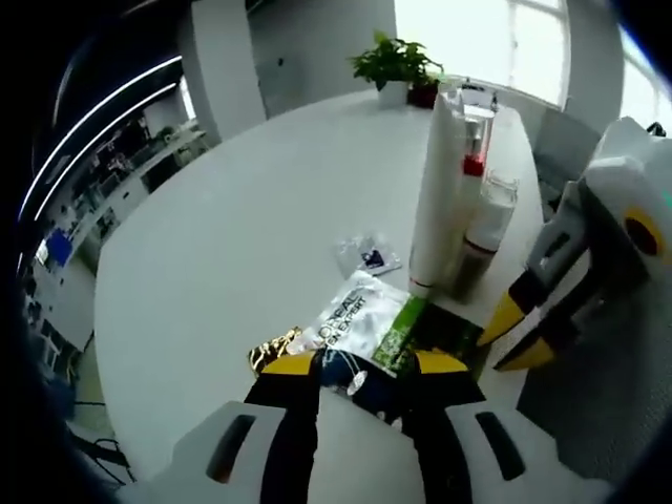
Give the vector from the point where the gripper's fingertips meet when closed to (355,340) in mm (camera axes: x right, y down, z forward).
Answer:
(1, 23, 67)

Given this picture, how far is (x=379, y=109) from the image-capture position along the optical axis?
0.766m

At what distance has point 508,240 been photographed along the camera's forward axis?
251 millimetres

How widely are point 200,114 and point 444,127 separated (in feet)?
9.548

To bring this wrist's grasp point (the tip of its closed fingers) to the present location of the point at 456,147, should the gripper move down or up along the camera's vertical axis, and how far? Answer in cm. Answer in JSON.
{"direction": "up", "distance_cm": 10.7}

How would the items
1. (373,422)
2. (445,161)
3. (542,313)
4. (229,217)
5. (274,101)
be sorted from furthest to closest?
(274,101)
(229,217)
(542,313)
(373,422)
(445,161)

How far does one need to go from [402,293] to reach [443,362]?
134mm

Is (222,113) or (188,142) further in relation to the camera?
(222,113)

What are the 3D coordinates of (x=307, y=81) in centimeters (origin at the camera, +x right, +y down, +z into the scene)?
(-62.3, -219.5, 205.0)

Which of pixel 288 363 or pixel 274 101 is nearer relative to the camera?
pixel 288 363

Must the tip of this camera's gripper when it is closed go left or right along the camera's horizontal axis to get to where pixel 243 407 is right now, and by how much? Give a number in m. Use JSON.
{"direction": "left", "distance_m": 0.036}

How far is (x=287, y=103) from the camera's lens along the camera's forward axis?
2.377m

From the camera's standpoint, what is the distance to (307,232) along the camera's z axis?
29.5 centimetres

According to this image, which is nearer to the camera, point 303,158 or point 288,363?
point 288,363

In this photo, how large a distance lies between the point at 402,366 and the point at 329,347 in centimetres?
6.8

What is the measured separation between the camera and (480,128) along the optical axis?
0.397 feet

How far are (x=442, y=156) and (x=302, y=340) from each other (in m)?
0.187

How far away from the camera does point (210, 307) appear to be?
0.228 metres

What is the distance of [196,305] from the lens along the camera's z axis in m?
0.232

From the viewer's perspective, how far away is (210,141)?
76.48 inches

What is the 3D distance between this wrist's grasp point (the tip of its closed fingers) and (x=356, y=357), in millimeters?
66

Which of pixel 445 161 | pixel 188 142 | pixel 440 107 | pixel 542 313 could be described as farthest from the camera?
pixel 188 142

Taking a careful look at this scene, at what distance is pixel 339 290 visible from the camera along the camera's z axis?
0.230 metres

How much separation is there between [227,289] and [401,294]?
210 mm

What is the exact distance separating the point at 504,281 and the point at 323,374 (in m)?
0.213

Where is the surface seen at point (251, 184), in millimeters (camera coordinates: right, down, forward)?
(-227, -160, 419)

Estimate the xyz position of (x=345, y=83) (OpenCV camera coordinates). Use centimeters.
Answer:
(-13.2, -200.8, 196.3)
